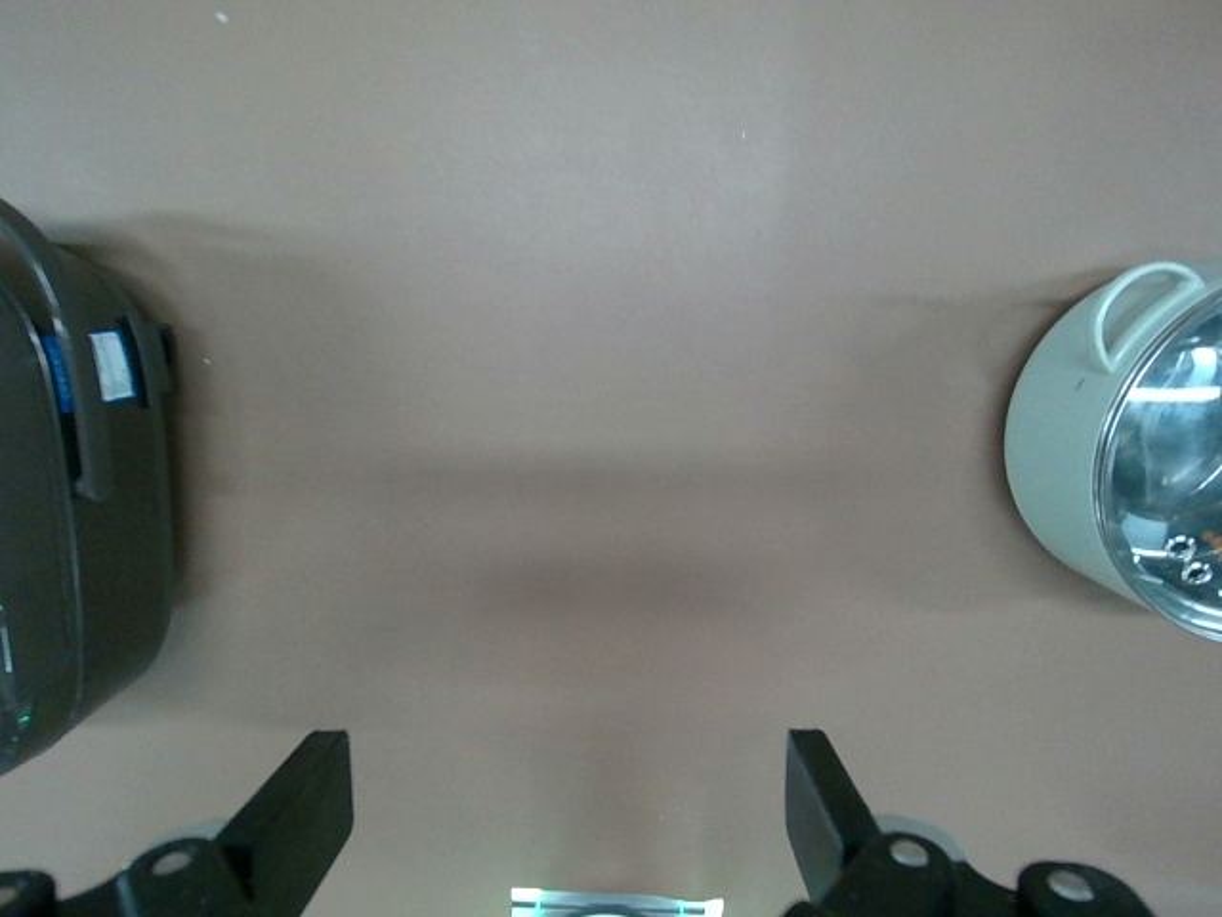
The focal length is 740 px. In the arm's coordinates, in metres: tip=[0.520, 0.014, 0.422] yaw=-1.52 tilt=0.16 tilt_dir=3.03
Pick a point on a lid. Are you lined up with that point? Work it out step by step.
Lid: at (1159, 457)
Going straight down, the gripper lands at: (617, 414)
Error right in the image ≈ 0.333 m
Error up in the image ≈ -0.010 m
Image right, in the arm's axes = (cos(yaw), sin(yaw)) = (cos(-1.52), sin(-1.52)) = (0.051, -0.999)
Image up, in the arm's axes = (-sin(yaw), cos(yaw)) = (0.999, 0.051)
Move = error right × image right + error up × image up = 0.333 × (0.051, -0.999) + (-0.010) × (0.999, 0.051) = (0.007, -0.333) m
New position = tip + move = (0.520, 0.014) + (0.007, -0.333) = (0.527, -0.319) m
Length of the move = √(0.007² + (-0.333)²) = 0.333 m
Lined up (within 0.02 m)? 0.333 ≥ 0.02, so no
